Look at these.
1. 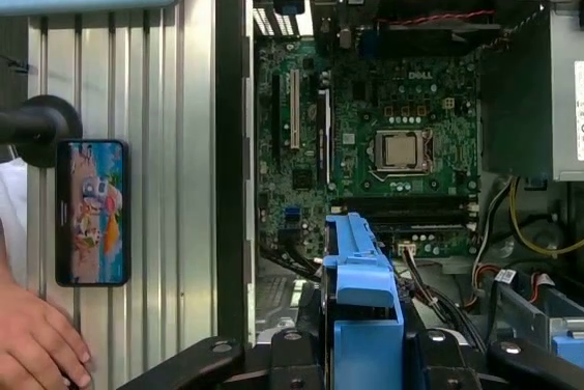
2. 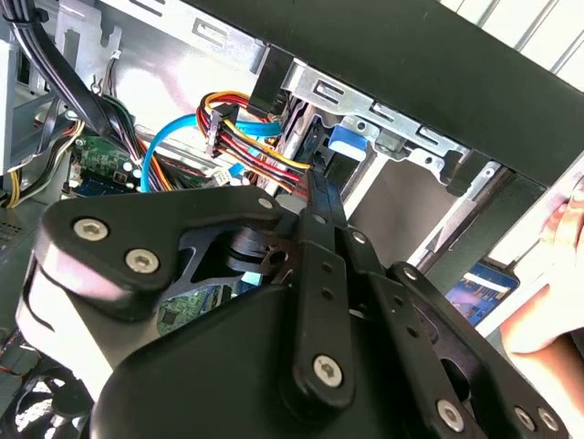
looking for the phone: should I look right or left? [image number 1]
Left
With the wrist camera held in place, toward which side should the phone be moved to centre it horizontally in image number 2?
Left
